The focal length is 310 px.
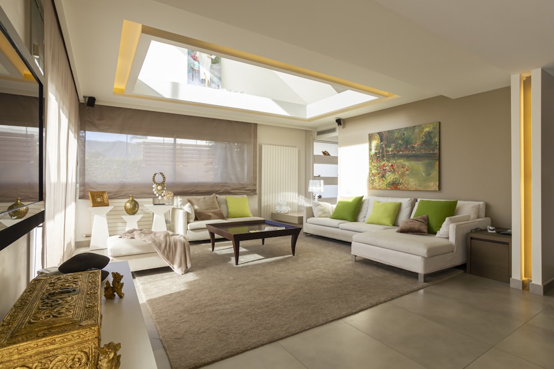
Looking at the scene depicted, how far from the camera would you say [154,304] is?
9.36ft

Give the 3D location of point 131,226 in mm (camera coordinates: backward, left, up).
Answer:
(-5586, 2658, -769)

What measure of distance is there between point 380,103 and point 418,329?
4.10m

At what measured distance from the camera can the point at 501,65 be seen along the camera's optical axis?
325 cm

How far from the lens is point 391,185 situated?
5754 mm

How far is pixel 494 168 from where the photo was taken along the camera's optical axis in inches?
173

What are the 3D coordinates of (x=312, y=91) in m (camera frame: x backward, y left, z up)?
(-6.85, -0.80, 2.10)

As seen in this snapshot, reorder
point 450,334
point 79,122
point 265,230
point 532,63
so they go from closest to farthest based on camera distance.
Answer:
point 450,334 < point 532,63 < point 265,230 < point 79,122

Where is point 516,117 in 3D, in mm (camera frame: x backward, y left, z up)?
(-3408, -2672, 754)

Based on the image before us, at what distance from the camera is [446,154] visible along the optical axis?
16.4ft

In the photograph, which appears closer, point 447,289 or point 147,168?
point 447,289

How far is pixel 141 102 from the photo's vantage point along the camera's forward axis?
5586 mm

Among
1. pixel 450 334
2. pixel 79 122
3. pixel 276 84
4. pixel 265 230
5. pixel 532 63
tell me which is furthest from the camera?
pixel 276 84

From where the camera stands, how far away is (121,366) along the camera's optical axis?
1.13m

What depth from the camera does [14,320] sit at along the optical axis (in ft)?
3.04

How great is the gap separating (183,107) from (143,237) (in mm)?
3019

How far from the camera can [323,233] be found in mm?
5750

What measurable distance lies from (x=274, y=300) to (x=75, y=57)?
3.56m

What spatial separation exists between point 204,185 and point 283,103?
2503mm

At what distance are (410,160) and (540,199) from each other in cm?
234

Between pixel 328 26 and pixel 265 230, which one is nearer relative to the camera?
pixel 328 26

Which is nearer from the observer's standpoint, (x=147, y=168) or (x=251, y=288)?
(x=251, y=288)

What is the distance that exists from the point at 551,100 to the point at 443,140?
1.67 meters
